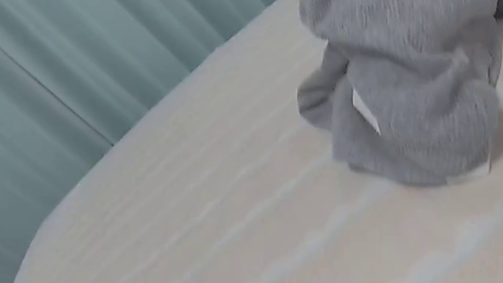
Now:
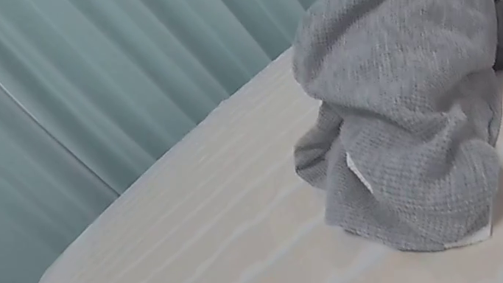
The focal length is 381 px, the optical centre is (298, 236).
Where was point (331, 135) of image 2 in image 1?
[335, 77]
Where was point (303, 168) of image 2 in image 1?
[306, 109]
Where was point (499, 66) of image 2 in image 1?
[500, 15]
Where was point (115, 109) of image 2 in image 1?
[106, 58]
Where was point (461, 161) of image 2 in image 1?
[464, 100]
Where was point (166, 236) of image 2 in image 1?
[167, 180]
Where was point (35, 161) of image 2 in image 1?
[27, 114]
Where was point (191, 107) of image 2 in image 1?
[185, 53]
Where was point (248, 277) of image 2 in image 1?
[255, 214]
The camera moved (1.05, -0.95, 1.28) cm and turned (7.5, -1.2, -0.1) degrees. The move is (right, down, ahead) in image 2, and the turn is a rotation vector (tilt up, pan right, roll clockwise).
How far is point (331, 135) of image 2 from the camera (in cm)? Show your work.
Match in image 1: (335, 77)
Lens distortion: too large to triangulate
Depth ≈ 31.9 cm
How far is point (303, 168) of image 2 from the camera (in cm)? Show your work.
Match in image 1: (306, 109)
Lens distortion: small
Corrected for the turn = (306, 109) rotated by (-7.5, 1.2, 0.1) degrees = (314, 162)
Shift in x = 314 - 303 = 11 px
Pixels from centre = 314 - 298 = 16 px
Depth = (focal length * move right - pixels from centre * move ahead) / shift = (381 * 1.05 - 16 * 1.28) / 11 = (400.05 - 20.48) / 11 = 379.57 / 11 = 34.5 cm
